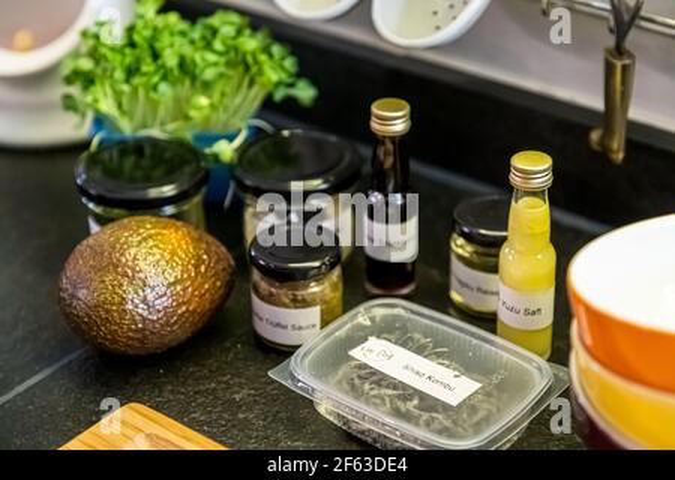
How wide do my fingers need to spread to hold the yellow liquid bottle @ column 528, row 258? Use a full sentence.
The width across the yellow liquid bottle @ column 528, row 258 works out to 1.1 inches.
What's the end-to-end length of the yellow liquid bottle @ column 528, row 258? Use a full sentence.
End to end, the yellow liquid bottle @ column 528, row 258 spans about 4.2 inches.
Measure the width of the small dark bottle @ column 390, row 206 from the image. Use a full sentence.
For the small dark bottle @ column 390, row 206, the width is 1.1 inches.
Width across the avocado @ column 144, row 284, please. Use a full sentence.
The span of the avocado @ column 144, row 284 from edge to edge is 2.9 inches.
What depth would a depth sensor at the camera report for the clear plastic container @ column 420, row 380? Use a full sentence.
In camera coordinates, the clear plastic container @ column 420, row 380 has a depth of 38.9 inches.
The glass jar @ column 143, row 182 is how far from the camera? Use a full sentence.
In this image, the depth of the glass jar @ column 143, row 182 is roughly 43.2 inches.
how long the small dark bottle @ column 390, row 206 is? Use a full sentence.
The overall length of the small dark bottle @ column 390, row 206 works out to 4.4 inches.
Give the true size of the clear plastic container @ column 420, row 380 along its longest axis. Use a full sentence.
The object referred to as the clear plastic container @ column 420, row 380 is roughly 5.9 inches long.
